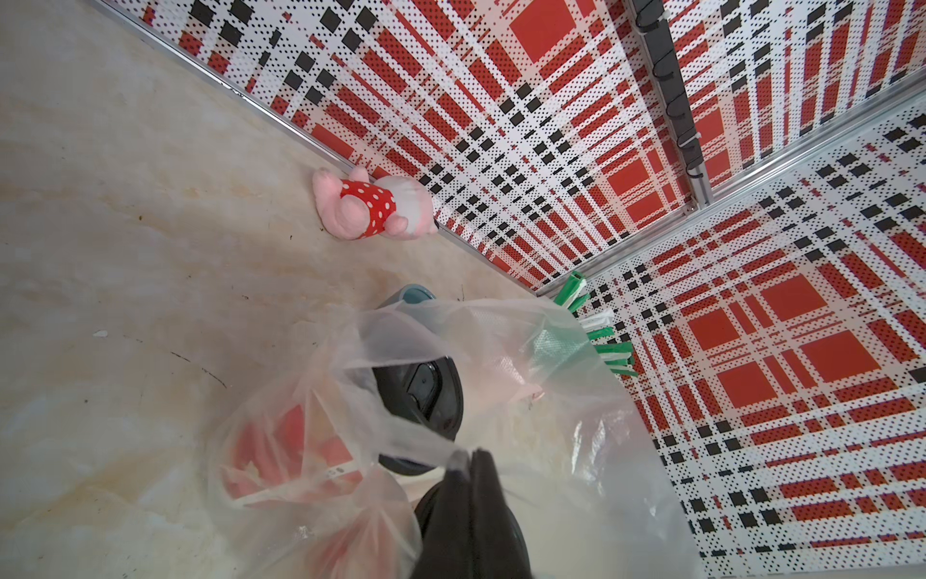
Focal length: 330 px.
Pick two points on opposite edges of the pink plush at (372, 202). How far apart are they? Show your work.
Actual size ≈ 16.3 cm
Edge pixels: (315, 202), (432, 203)
Apparent size = √((432 - 315)² + (203 - 202)²) = 117 px
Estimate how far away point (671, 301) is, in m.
0.76
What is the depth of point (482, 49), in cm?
47.0
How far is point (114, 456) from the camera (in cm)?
20.9
